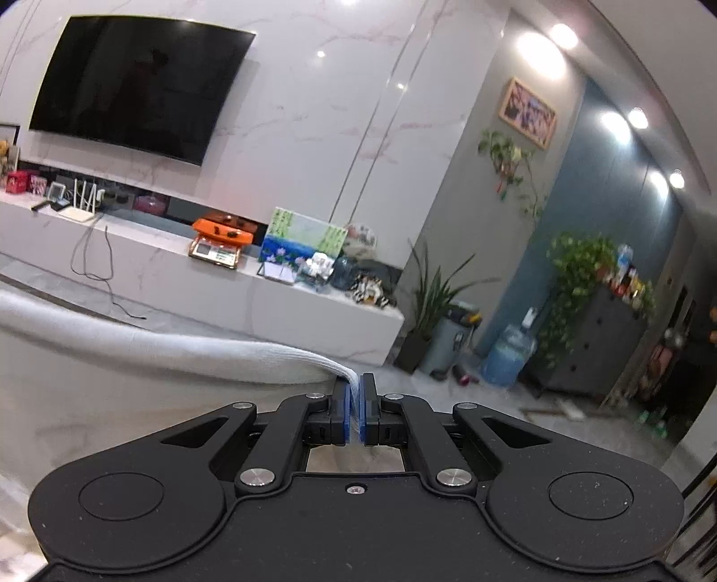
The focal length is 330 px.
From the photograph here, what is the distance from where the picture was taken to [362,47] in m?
1.33

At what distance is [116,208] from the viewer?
1387 mm

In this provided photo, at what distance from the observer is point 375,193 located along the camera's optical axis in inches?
65.68

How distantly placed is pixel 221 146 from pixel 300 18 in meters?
0.78

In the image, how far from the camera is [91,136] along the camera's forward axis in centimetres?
111.8

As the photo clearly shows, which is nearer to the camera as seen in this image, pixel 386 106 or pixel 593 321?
pixel 386 106

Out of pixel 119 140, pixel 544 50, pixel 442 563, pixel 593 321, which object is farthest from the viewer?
pixel 593 321

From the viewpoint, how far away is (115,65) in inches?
39.21

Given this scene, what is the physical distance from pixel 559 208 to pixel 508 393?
4.321 ft

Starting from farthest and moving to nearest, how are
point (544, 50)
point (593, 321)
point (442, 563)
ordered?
point (593, 321) → point (544, 50) → point (442, 563)

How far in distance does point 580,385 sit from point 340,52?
289.5 cm

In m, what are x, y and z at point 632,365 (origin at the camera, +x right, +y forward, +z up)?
(2.983, 2.708, -0.688)

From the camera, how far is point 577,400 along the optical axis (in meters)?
2.43

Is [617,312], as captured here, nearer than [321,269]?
No

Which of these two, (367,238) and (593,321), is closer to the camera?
(367,238)

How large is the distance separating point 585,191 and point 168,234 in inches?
104.55

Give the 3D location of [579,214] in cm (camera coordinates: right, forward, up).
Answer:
(159.0, 198.0, 62.8)

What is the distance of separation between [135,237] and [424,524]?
1637 mm

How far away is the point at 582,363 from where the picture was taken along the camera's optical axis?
7.085ft

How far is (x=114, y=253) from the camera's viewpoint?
1.25 meters

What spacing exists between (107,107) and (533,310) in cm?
277.8

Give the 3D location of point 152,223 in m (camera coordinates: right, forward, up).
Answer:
(-1.067, 1.479, 0.409)

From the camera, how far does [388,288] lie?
1.86m
